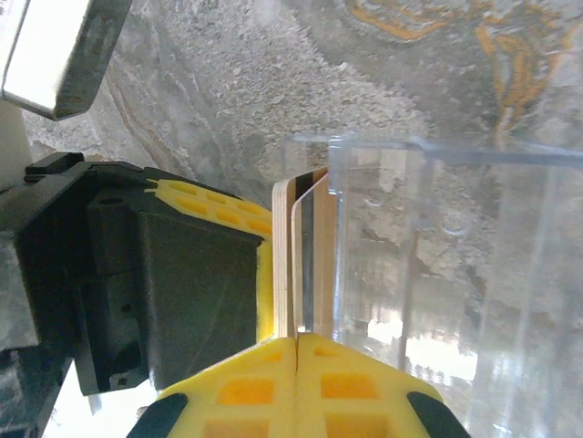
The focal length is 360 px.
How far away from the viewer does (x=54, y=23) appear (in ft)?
0.264

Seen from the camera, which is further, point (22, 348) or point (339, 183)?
point (339, 183)

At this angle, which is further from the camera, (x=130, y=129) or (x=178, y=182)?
(x=130, y=129)

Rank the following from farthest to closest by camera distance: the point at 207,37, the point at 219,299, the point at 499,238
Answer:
the point at 207,37
the point at 499,238
the point at 219,299

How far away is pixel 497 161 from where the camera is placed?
120mm

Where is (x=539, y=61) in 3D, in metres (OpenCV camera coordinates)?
(0.076, -0.049, 0.108)

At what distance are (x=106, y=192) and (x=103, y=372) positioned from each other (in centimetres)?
5.5

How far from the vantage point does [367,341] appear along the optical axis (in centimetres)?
15.8

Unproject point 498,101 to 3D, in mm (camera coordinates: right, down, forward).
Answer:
(67, -38, 115)

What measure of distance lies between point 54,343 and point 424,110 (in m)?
0.131

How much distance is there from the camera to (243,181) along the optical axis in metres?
0.165

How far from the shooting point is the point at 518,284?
12.6cm

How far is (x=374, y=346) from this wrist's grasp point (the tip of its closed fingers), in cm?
7.6

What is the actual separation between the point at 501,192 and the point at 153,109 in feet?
0.519

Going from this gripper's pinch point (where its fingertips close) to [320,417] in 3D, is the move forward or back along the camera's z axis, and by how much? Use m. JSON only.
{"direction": "back", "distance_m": 0.036}

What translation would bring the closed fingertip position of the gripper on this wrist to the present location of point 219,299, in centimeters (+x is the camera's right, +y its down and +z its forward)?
(-2.2, -1.2, 1.2)

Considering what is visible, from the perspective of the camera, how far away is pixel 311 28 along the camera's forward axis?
135 millimetres

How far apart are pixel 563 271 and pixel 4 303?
0.156 m

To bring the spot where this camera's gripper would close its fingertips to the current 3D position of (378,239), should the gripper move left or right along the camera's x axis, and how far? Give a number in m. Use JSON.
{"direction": "right", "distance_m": 0.034}

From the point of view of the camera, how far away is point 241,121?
0.517 feet

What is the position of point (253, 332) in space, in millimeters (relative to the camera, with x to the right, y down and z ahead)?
(-12, 36, 112)

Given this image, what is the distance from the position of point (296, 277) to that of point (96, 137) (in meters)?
0.165

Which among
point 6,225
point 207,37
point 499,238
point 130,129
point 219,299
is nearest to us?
point 6,225

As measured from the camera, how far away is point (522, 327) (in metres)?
0.129

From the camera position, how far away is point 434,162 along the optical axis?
5.05 inches

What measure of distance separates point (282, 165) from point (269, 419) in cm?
11.2

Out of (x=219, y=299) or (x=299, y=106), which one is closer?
(x=219, y=299)
